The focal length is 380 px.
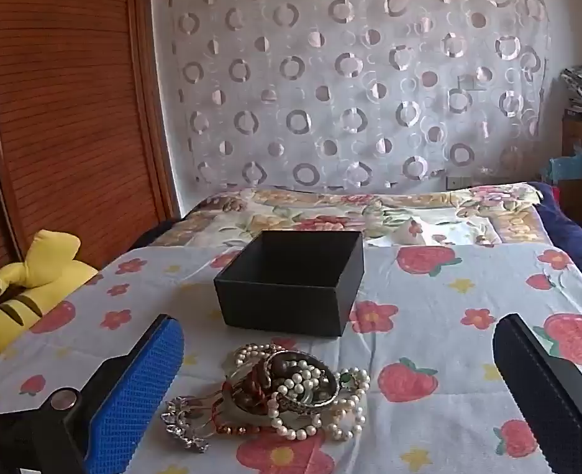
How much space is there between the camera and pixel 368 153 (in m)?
2.18

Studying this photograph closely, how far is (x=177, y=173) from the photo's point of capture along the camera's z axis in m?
2.52

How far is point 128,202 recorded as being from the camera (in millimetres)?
1323

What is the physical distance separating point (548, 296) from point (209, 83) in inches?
90.07

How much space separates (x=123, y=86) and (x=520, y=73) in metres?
2.01

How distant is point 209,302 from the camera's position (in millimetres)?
451

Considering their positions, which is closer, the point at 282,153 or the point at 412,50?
the point at 412,50

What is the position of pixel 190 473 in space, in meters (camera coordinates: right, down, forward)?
(-0.077, 0.170, 0.231)

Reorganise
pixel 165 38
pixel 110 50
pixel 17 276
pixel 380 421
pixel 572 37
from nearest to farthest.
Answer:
pixel 380 421 < pixel 17 276 < pixel 110 50 < pixel 572 37 < pixel 165 38

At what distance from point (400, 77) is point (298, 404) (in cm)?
207.1

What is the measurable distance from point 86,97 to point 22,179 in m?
0.38

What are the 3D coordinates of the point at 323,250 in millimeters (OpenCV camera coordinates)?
(38, 16, 455)

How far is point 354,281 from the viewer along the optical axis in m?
0.40

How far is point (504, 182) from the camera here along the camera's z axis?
6.585ft

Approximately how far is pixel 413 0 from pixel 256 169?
1397 mm

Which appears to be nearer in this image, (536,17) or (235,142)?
(536,17)

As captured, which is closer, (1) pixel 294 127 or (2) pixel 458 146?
(2) pixel 458 146

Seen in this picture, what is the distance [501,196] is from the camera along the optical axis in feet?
4.15

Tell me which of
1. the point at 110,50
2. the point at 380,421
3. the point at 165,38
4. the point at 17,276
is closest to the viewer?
the point at 380,421

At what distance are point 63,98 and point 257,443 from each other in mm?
1131

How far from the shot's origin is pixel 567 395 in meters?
0.06

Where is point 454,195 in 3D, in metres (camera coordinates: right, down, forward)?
(0.634, -0.160, 1.390)

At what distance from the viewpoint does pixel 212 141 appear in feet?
7.80
